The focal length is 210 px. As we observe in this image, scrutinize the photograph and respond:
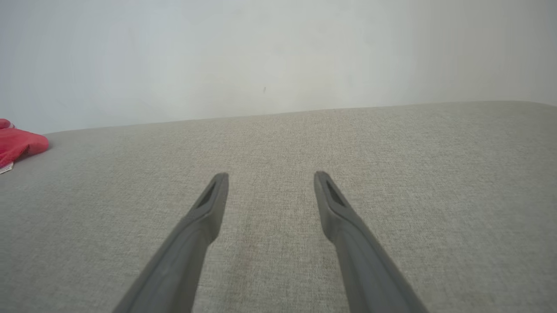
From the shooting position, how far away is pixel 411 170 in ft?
0.584

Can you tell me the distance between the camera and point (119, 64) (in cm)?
47.3

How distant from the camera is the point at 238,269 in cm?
12.7

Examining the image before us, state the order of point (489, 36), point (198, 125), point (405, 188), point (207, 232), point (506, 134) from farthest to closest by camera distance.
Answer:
point (489, 36) > point (198, 125) > point (506, 134) > point (405, 188) > point (207, 232)

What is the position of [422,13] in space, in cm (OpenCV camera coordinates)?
(24.7, -27.8, 35.4)

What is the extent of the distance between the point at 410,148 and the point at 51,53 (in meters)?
0.779

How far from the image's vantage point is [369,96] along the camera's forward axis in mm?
446

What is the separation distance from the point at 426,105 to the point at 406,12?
19.3 cm

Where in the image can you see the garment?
[19,145]

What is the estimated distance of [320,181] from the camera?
9.8 cm

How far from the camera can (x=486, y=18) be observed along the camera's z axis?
1.120 ft

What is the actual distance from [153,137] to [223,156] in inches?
5.54

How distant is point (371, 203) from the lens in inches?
6.06

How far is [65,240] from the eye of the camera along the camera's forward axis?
15.9cm

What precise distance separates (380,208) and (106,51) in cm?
63.2

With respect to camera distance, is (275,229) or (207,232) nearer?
(207,232)

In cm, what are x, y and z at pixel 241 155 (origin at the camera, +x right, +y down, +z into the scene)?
(-4.0, -1.9, 22.3)

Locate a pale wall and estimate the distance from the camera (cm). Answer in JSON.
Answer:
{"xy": [278, 57], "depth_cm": 42.6}

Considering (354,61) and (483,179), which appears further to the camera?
(354,61)
